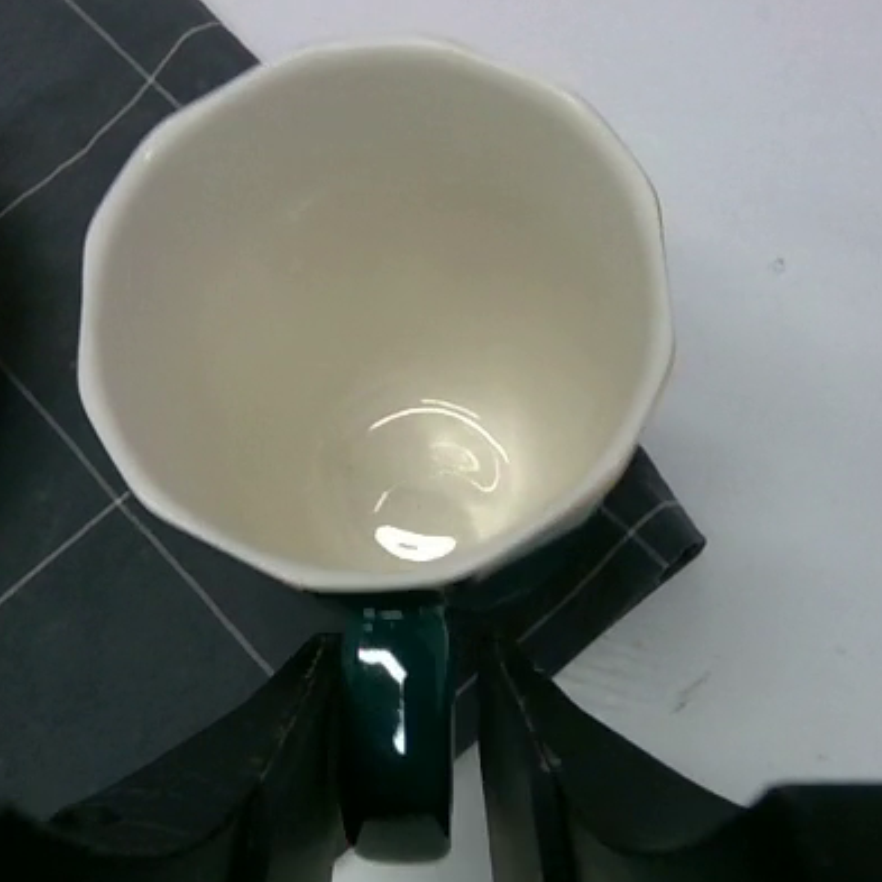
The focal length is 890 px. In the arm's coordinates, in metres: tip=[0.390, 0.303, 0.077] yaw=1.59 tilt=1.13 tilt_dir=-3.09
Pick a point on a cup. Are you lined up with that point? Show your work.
Cup: at (371, 288)
Going straight down, the gripper lands at: (409, 654)
Error right in the picture ~ -0.005 m
Error up in the picture ~ 0.059 m
Picture right, in the arm's axes = (cos(yaw), sin(yaw)) = (cos(1.59), sin(1.59)) = (-0.019, 1.000)
Picture up, in the arm's axes = (-sin(yaw), cos(yaw)) = (-1.000, -0.019)
Move = error right * picture right + error up * picture up = -0.005 * (-0.019, 1.000) + 0.059 * (-1.000, -0.019) = (-0.059, -0.006) m
Goal = tip + move = (0.390, 0.303) + (-0.059, -0.006) = (0.331, 0.297) m
Length of the move = sqrt((-0.059)**2 + (-0.006)**2) = 0.059 m
Lined up (within 0.02 m)? 0.059 >= 0.02, so no
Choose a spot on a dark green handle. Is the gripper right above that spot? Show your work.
Dark green handle: at (396, 714)
Going straight down, the gripper lands at: (409, 654)
Error right in the picture ~ 0.000 m
Error up in the picture ~ -0.012 m
Picture right, in the arm's axes = (cos(yaw), sin(yaw)) = (cos(1.59), sin(1.59)) = (-0.019, 1.000)
Picture up, in the arm's axes = (-sin(yaw), cos(yaw)) = (-1.000, -0.019)
Move = error right * picture right + error up * picture up = 0.000 * (-0.019, 1.000) + (-0.012) * (-1.000, -0.019) = (0.012, 0.000) m
Goal = tip + move = (0.390, 0.303) + (0.012, 0.000) = (0.402, 0.303) m
Length of the move = sqrt(0.012**2 + 0.000**2) = 0.012 m
Lined up (within 0.02 m)? 0.012 < 0.02, so yes
